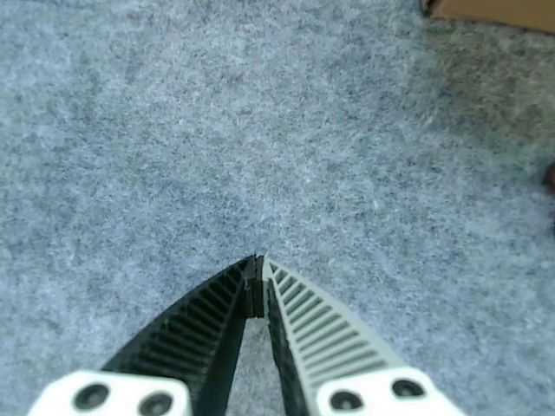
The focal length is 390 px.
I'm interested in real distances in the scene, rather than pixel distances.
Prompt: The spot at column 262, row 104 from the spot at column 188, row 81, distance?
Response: 2.6 cm

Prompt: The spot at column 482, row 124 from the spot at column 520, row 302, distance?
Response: 5.8 cm

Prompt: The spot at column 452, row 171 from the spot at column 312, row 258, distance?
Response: 5.3 cm

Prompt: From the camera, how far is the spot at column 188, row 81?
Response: 13.1 cm

